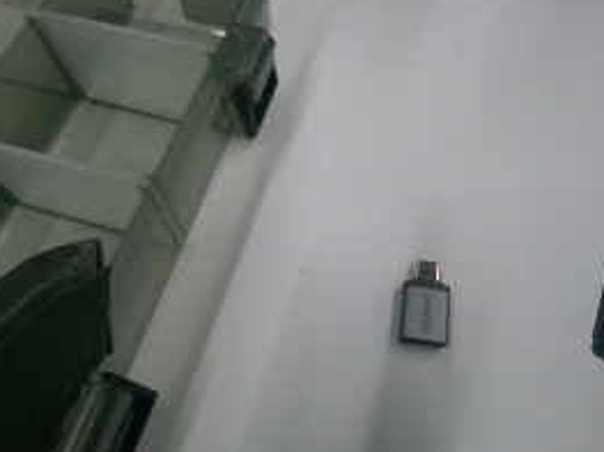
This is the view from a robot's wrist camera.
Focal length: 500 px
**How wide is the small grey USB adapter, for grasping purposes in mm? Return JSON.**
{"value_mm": 14}

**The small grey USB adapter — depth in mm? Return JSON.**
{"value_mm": 149}

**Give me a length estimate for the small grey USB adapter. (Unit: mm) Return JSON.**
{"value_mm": 26}

